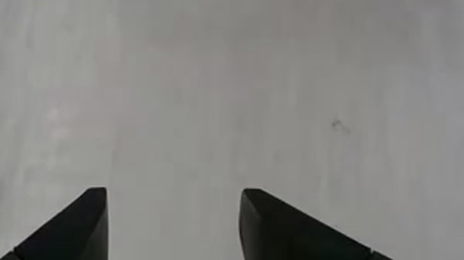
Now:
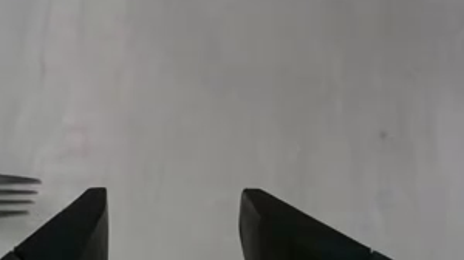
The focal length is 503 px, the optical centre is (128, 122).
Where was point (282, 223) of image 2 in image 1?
on the gripper
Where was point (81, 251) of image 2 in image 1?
on the gripper
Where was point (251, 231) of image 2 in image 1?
on the gripper
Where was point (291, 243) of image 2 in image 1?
on the gripper
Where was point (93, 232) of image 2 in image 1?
on the gripper
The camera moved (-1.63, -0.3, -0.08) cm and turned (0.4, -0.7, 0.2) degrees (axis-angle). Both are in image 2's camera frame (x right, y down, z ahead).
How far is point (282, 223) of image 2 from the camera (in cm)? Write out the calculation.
In image 1: it moves with the camera, so can't triangulate
Depth by eye ≈ 8.6 cm
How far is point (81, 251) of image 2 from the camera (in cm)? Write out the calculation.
In image 1: it moves with the camera, so can't triangulate
Depth by eye ≈ 7.5 cm
